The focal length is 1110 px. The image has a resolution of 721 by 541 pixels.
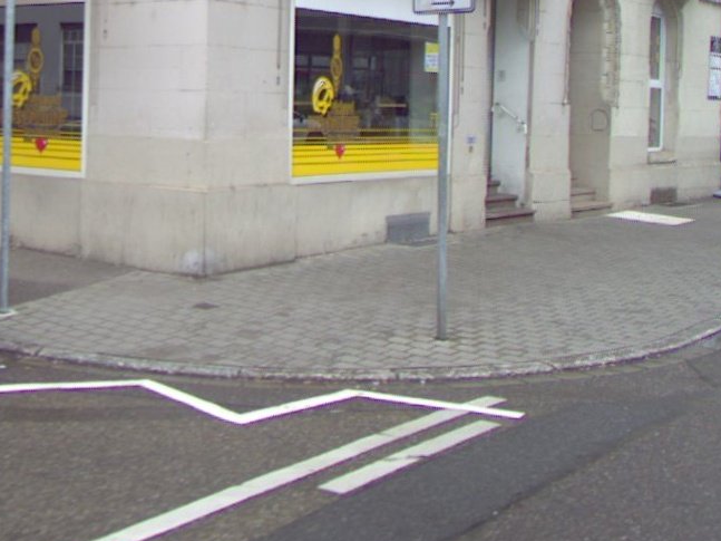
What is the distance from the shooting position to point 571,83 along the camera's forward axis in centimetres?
1678

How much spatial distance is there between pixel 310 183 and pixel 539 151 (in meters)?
4.91

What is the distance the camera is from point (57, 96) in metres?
9.91

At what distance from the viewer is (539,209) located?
14475mm

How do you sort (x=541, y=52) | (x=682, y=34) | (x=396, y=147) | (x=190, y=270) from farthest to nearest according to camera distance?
1. (x=682, y=34)
2. (x=541, y=52)
3. (x=396, y=147)
4. (x=190, y=270)

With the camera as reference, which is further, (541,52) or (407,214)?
(541,52)

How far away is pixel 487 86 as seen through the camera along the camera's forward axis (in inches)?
517

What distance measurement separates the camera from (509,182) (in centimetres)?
1476

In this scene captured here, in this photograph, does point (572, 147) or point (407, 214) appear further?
point (572, 147)

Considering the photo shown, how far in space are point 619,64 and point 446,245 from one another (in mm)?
6320

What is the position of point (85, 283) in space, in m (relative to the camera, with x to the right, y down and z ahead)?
(-2.18, 0.14, 8.78)

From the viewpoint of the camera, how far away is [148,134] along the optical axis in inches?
371

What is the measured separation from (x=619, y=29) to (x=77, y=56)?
9060 millimetres

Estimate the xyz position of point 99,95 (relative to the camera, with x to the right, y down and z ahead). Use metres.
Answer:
(-2.28, -1.47, 9.64)

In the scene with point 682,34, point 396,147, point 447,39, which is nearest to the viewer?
point 396,147

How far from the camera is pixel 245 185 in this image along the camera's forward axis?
9510 mm

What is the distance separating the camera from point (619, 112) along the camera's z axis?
54.4 ft

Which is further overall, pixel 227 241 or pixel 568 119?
pixel 568 119

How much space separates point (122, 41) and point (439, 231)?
4.41 m

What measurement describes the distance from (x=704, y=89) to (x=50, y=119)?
12.7 metres

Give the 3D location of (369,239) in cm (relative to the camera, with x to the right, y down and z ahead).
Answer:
(7, -30, 1143)

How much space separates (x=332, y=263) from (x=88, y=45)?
2.86 metres

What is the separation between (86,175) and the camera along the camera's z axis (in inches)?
385
